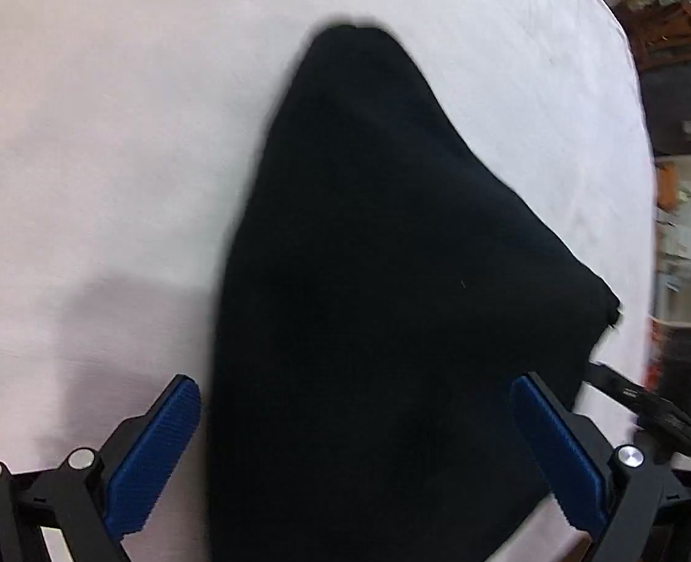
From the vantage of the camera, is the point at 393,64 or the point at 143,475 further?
the point at 393,64

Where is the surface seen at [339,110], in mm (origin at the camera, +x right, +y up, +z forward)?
(-3, 79, 164)

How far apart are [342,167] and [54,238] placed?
12.3 cm

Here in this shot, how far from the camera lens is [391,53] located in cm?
18.4

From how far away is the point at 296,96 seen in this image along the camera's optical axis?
15.4cm

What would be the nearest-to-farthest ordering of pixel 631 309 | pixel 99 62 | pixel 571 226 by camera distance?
pixel 99 62
pixel 571 226
pixel 631 309

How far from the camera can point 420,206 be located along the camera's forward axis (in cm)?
18.9

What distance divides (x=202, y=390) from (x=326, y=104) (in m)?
0.135

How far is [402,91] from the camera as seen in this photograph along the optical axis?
0.188m

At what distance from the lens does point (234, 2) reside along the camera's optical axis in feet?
0.428

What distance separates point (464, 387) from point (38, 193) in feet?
0.721

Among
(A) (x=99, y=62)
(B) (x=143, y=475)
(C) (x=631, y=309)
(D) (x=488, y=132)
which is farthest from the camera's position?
(C) (x=631, y=309)

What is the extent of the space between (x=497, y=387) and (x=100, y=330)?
8.18 inches

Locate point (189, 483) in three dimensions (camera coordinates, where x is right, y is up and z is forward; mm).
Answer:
(-64, -83, 130)

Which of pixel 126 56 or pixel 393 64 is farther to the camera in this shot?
pixel 393 64

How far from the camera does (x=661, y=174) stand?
152.5 cm

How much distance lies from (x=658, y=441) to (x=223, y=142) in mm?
440

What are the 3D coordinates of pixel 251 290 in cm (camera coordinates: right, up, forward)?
(-3.7, -0.4, 14.5)

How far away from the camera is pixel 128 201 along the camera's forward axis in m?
0.114

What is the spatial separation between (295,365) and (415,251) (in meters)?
0.082

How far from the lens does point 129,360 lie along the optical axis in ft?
0.378

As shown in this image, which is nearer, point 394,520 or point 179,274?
point 179,274

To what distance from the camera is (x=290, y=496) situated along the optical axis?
5.95 inches
